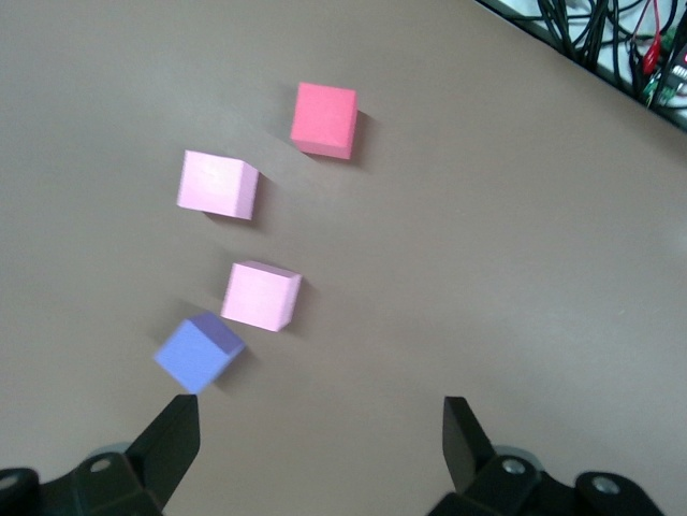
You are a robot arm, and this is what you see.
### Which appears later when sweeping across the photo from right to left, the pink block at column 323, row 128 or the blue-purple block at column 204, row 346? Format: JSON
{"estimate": "the blue-purple block"}

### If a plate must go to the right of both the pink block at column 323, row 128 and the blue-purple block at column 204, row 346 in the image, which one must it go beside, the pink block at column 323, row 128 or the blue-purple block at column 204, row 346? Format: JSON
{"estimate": "the pink block"}

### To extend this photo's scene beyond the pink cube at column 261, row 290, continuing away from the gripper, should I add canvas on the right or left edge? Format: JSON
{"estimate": "left"}

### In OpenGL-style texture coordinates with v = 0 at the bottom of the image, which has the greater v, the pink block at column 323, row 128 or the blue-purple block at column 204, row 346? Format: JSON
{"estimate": "the pink block"}

